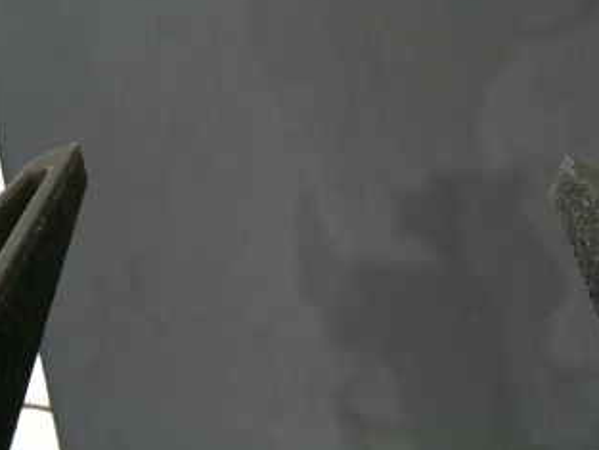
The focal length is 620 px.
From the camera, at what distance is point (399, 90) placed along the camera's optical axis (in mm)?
321

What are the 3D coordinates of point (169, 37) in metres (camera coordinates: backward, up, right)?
(-0.345, 0.107, -0.074)

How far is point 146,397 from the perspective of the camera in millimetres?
378

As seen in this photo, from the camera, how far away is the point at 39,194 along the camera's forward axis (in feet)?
0.334

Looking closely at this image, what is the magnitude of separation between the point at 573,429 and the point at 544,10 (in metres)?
0.208

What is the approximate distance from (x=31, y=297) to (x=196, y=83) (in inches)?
10.52

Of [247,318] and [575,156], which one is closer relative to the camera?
[575,156]

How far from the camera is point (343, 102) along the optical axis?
0.329m

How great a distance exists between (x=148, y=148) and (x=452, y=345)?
201 mm

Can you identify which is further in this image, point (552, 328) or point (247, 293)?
point (247, 293)

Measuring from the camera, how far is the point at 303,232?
343mm

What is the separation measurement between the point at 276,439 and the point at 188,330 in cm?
8.0

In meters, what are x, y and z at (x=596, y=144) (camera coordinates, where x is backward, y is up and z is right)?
(-0.303, 0.039, 0.142)

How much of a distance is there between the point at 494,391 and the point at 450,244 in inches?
3.13

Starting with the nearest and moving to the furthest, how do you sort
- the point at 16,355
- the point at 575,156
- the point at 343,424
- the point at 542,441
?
the point at 16,355, the point at 575,156, the point at 542,441, the point at 343,424

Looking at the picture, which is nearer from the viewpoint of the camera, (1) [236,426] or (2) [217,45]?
(2) [217,45]

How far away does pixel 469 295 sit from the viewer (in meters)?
0.327

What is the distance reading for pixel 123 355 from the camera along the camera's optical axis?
1.242ft

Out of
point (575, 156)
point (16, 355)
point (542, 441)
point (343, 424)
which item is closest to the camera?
point (16, 355)

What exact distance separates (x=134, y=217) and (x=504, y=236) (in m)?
0.206

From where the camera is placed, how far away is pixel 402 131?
0.324m

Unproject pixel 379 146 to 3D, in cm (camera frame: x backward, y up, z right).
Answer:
(-32.8, 4.2, 4.2)

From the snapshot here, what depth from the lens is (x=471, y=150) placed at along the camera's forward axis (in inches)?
12.49
